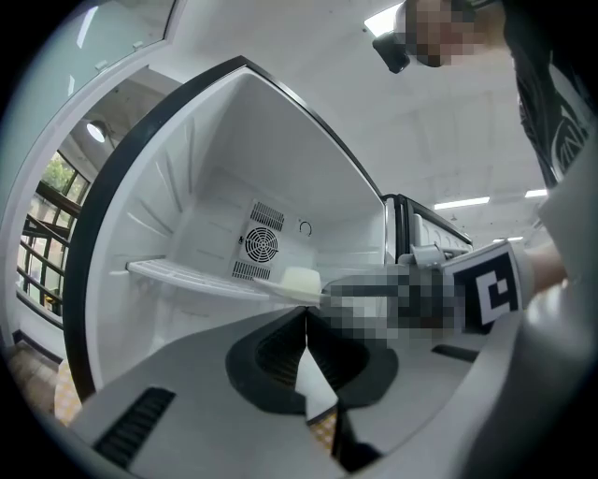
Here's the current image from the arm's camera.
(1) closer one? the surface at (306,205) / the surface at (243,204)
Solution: surface at (243,204)
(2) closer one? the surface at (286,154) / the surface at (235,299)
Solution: surface at (286,154)
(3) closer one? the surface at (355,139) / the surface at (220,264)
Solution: surface at (220,264)
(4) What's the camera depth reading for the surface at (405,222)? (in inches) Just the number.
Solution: 10.4
